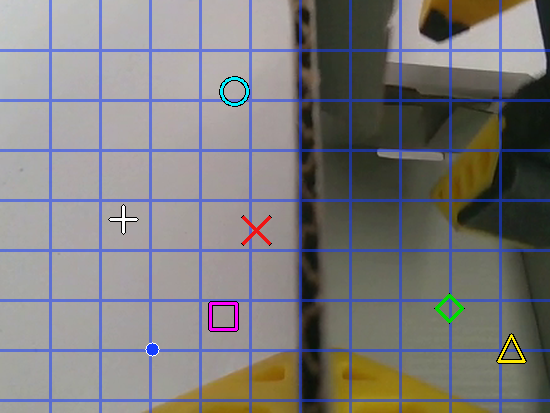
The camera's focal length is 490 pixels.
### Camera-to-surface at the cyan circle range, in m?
0.293 m

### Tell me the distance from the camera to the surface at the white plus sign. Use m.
0.259 m

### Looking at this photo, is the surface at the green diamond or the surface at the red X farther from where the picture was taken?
The surface at the red X

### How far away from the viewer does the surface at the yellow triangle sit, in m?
0.215 m

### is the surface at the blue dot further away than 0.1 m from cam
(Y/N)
Y

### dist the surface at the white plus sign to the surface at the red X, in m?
0.069 m

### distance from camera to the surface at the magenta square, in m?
0.236 m

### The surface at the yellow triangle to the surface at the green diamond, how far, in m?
0.032 m

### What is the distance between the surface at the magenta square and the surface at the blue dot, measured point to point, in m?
0.035 m

